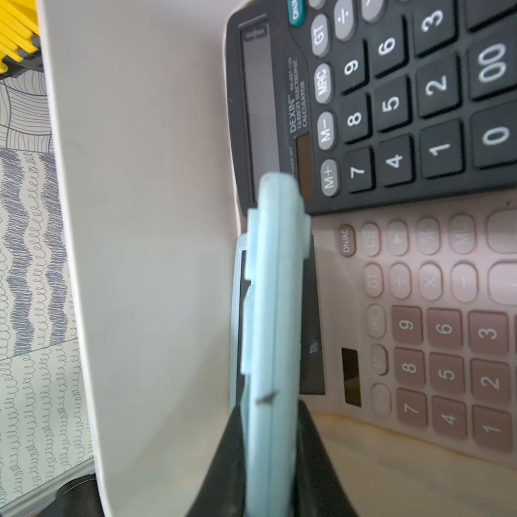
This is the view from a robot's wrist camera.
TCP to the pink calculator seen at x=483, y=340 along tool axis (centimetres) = 4
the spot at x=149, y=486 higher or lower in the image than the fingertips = lower
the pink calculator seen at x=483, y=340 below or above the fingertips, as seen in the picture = above
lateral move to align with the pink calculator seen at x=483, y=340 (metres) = right by 0.10
